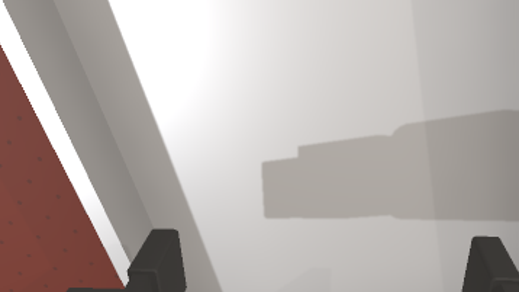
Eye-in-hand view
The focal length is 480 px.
Along the gripper's forward direction, how far do the fingertips have left to the tray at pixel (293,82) in mm? Just the number.
=> 38
Could you work out how far sideways the hand has to go to line up with the tray in mm? Just the number. Count right as positive.
=> -11
how far up or down should you move the gripper, in its own frame, to line up on the tray in mm? Just the number. Use signs: + is up.
=> 45
